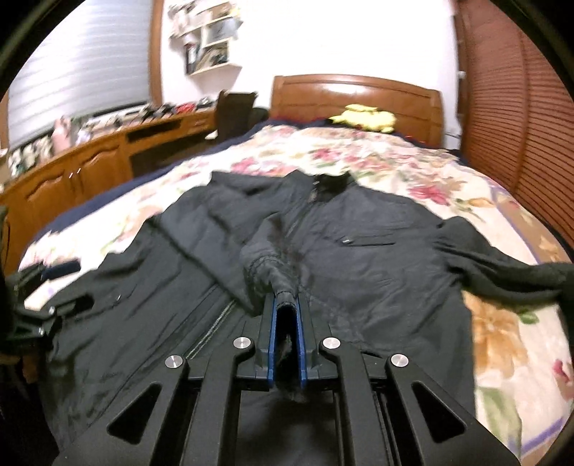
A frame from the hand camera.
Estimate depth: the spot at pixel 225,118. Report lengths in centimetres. I'd say 121.0 cm.
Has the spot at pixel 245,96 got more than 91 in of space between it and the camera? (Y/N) N
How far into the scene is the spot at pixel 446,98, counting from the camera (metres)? Roughly 1.230 m.
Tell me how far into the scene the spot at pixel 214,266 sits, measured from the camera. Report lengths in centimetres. It's 27.1 cm away.
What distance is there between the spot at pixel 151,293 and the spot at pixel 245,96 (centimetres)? I get 151.0 cm.
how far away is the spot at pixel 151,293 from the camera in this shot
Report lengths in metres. It's about 0.237 m away.
